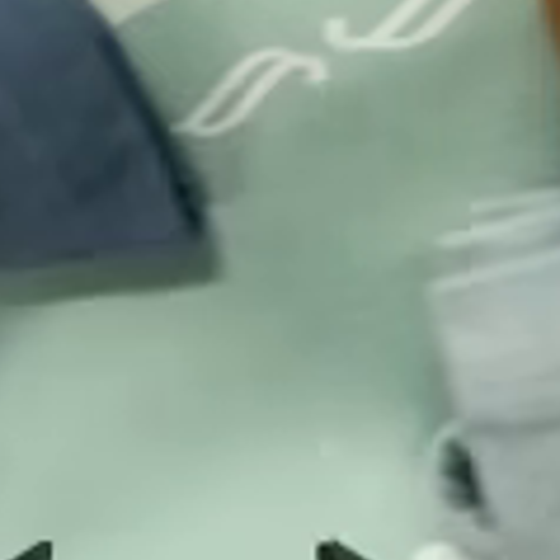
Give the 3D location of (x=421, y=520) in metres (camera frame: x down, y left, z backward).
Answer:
(0.044, -0.026, -0.199)

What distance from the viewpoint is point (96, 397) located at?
0.22 m

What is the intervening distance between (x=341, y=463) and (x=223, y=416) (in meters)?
0.03

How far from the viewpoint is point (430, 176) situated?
0.601ft

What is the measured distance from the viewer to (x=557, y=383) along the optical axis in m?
0.16

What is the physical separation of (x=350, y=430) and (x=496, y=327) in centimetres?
4.7

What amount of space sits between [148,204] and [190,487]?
6.1cm

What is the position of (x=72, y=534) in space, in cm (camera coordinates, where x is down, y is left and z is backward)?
(5.7, 4.6, -23.5)

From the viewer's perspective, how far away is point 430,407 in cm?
19.2

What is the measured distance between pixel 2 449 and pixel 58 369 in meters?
0.03

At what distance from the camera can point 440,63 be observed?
0.586 ft

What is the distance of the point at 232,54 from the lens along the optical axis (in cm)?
19.0

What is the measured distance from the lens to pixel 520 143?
176mm

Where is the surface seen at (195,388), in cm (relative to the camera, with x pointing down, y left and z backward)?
(2.1, 1.7, -21.2)

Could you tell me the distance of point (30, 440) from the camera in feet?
0.76

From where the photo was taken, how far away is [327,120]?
0.19m

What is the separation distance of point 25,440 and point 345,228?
0.09 meters

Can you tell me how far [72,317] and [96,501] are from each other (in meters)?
0.04
